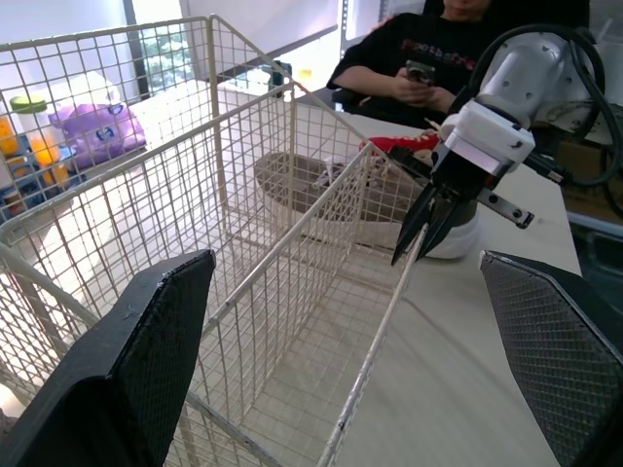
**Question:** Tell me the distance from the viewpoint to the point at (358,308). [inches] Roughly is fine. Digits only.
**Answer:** 15

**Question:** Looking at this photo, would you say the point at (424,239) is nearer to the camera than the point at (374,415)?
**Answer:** Nope.

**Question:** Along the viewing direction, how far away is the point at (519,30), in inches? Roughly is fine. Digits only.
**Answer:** 11

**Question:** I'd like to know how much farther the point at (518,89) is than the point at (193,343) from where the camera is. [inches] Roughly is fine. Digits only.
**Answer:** 8

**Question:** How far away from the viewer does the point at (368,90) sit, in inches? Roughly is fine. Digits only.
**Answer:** 44

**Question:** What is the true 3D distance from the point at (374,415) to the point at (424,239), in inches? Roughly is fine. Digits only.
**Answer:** 6

